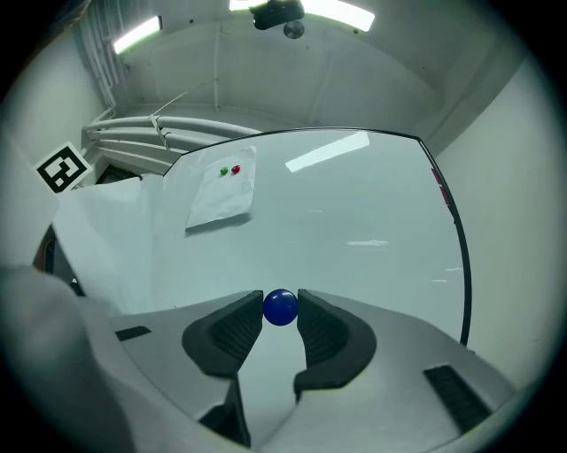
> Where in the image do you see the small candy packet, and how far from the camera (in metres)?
Small candy packet not found
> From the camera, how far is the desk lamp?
Not in view
